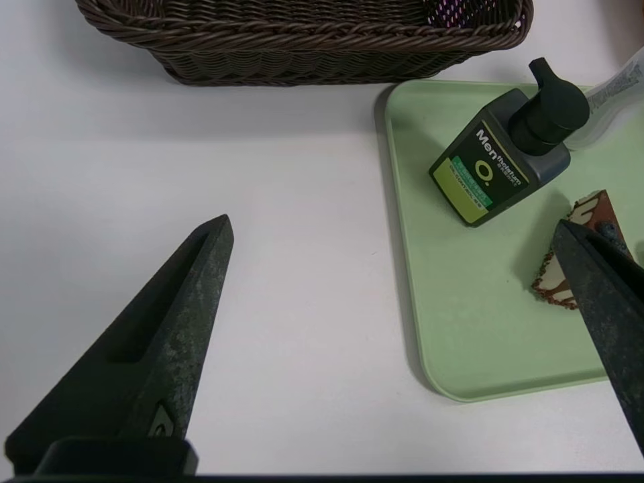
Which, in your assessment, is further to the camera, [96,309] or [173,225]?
[173,225]

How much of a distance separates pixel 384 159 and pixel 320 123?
0.061m

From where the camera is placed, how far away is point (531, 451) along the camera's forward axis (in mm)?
308

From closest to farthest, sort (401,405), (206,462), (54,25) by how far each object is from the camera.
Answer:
1. (206,462)
2. (401,405)
3. (54,25)

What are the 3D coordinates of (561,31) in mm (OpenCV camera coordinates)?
(254, -223, 435)

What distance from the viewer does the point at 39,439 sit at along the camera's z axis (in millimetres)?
63

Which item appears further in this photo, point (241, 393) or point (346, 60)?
point (346, 60)

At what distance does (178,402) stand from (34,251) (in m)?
0.277

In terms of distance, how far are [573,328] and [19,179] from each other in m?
0.434

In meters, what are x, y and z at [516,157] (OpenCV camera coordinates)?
(0.122, -0.053, 0.261)

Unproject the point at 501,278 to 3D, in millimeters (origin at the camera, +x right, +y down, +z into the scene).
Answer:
(147, 31, 343)

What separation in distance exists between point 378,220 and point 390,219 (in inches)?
0.41

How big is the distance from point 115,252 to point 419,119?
26.3 cm

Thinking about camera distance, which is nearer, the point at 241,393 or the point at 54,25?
the point at 241,393

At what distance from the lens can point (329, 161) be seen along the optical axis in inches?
13.93

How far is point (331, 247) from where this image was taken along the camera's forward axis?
0.333m

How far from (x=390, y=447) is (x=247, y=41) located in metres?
0.280

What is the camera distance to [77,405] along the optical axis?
68mm

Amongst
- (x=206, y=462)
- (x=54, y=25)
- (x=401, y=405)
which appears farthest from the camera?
(x=54, y=25)

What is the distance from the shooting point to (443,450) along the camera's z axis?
30.1 cm

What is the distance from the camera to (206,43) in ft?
0.846

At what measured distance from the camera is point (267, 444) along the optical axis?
288mm

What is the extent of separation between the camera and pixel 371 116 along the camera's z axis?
0.371 metres
